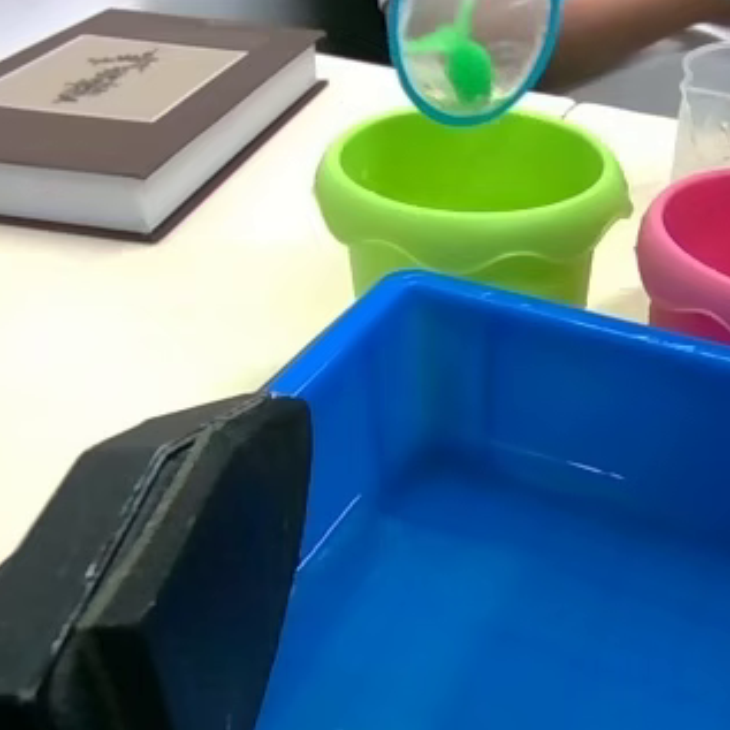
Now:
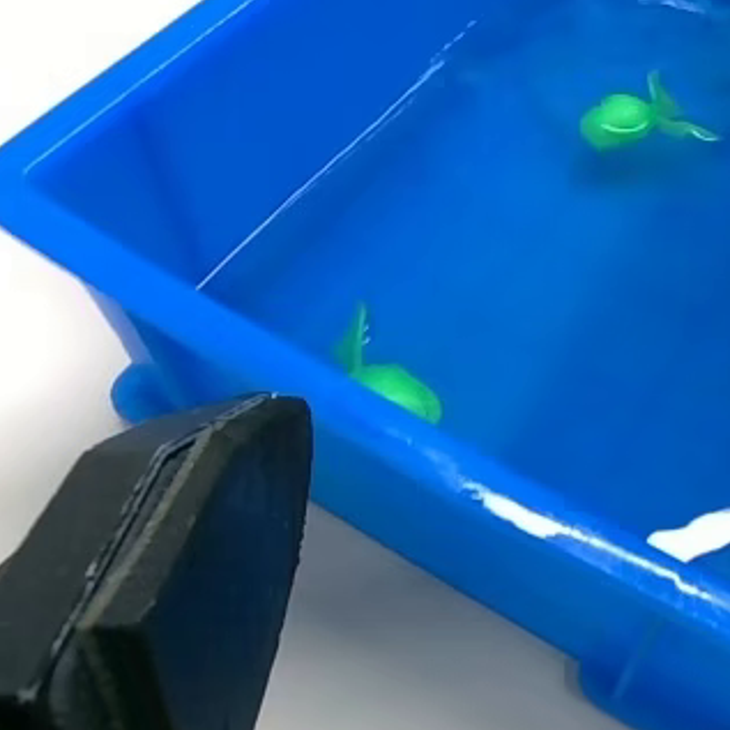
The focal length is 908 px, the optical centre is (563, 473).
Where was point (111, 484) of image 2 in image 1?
on the gripper
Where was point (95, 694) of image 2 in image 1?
on the gripper
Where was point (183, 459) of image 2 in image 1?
on the gripper
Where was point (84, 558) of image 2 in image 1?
on the gripper
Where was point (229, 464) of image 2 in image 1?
on the gripper
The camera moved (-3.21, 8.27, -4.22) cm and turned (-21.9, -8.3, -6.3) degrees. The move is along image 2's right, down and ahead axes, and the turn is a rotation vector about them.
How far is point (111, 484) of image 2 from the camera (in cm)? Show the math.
Same point in image 1: it moves with the camera, so can't triangulate
Depth by eye ≈ 6.8 cm
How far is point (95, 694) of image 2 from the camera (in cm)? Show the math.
Same point in image 1: it moves with the camera, so can't triangulate
Depth by eye ≈ 5.7 cm
